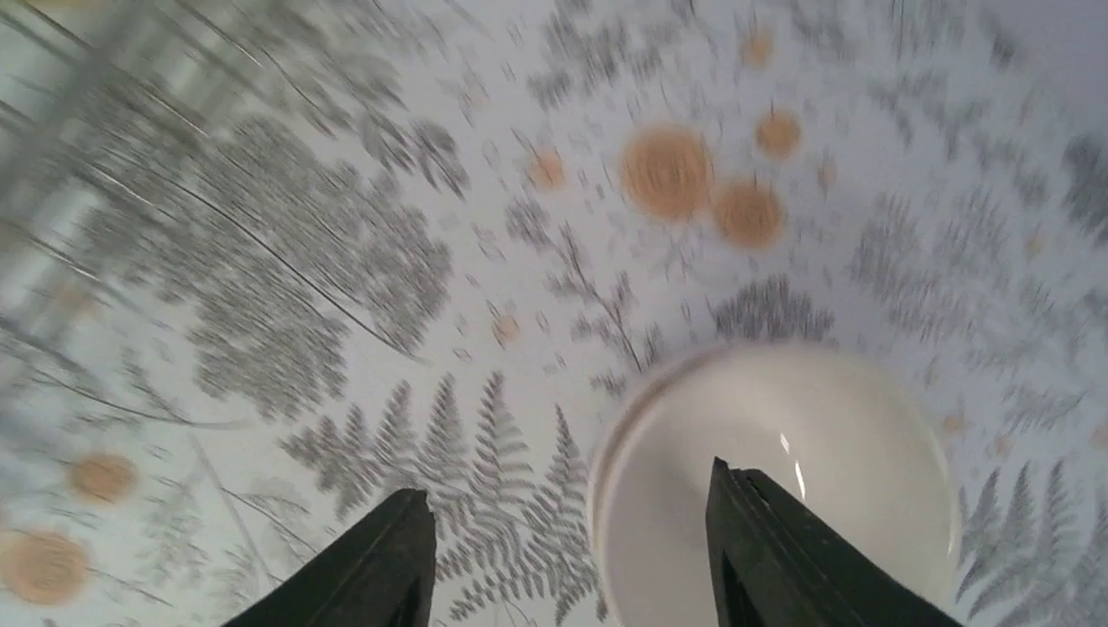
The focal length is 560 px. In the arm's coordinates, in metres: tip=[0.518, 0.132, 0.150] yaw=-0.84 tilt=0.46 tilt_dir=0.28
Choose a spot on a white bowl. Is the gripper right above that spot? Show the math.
White bowl: pixel (795, 410)
Going straight down, the gripper lands at: (501, 391)
Error right in the image ≈ 0.132 m
Error up in the image ≈ -0.013 m
Image right, in the arm's axes = (cos(yaw), sin(yaw)) = (cos(-0.84), sin(-0.84)) = (0.667, -0.745)
Image up, in the arm's axes = (-sin(yaw), cos(yaw)) = (0.745, 0.667)
Move = error right × image right + error up × image up = 0.132 × (0.667, -0.745) + (-0.013) × (0.745, 0.667) = (0.078, -0.107) m
Target = tip + move = (0.518, 0.132) + (0.078, -0.107) = (0.596, 0.025) m
Length of the move = √(0.078² + (-0.107)²) = 0.132 m
Lined up (within 0.02 m)? 0.132 ≥ 0.02, so no
